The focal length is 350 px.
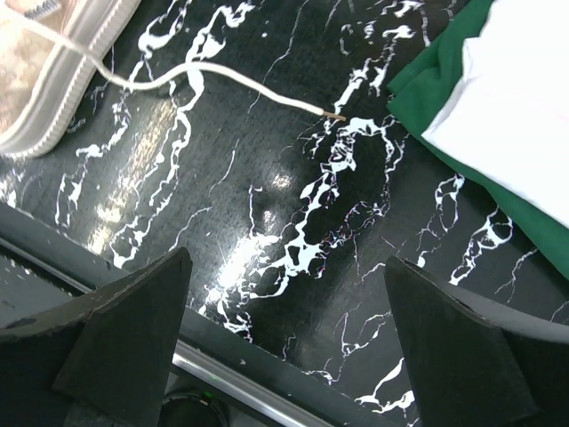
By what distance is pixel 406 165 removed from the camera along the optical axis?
0.286 metres

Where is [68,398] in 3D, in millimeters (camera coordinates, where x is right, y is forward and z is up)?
(-44, 69, -37)

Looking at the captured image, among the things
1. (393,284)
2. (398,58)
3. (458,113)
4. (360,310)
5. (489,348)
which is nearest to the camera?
(489,348)

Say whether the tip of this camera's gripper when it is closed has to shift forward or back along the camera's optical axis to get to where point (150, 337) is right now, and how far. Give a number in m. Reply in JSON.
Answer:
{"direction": "back", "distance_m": 0.040}

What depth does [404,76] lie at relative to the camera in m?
0.265

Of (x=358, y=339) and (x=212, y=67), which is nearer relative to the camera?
(x=212, y=67)

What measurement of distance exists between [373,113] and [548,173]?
0.425ft

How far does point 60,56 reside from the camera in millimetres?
246

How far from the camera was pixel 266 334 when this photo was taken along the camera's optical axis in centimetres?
30.8

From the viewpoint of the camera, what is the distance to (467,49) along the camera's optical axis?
0.248 meters

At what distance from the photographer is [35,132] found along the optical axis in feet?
0.867

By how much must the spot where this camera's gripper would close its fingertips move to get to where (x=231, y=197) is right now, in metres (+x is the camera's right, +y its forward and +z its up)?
(-0.046, 0.144, 0.036)

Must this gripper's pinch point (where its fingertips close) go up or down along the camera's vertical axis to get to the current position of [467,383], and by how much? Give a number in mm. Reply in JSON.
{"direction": "down", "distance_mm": 19}

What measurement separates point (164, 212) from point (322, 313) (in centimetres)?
16.1

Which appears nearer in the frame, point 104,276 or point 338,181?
point 338,181

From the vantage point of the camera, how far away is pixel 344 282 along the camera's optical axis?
300 mm

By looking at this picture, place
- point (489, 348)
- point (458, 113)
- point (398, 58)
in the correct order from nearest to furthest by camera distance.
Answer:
point (489, 348) → point (458, 113) → point (398, 58)

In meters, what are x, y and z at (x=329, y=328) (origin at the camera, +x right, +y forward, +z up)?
(0.036, 0.306, -0.098)

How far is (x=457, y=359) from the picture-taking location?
0.085 metres

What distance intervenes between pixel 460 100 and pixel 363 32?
0.099 m

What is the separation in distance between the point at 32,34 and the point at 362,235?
276 mm

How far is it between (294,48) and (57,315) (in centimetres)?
25.8

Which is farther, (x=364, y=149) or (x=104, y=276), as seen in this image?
(x=104, y=276)

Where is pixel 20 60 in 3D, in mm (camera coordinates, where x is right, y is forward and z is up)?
(-179, 232, 106)

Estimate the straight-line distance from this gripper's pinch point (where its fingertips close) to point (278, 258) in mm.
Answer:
151

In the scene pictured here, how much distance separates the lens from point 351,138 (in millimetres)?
284

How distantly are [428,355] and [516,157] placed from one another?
19.2 centimetres
